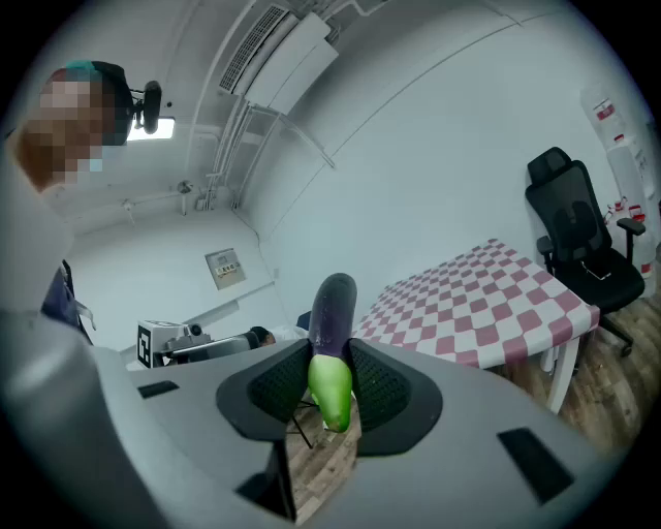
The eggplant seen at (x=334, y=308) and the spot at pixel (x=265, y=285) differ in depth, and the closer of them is the eggplant seen at (x=334, y=308).
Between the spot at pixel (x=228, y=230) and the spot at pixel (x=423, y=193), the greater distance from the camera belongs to the spot at pixel (x=228, y=230).
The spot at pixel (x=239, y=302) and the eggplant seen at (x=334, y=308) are 2.35m apart.
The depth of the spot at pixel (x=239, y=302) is 2.00m.
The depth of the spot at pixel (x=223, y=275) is 1.96m.
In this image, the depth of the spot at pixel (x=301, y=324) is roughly 2.04m.
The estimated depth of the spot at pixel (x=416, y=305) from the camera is 0.78m.
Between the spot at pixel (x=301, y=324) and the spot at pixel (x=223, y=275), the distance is 1.31m.
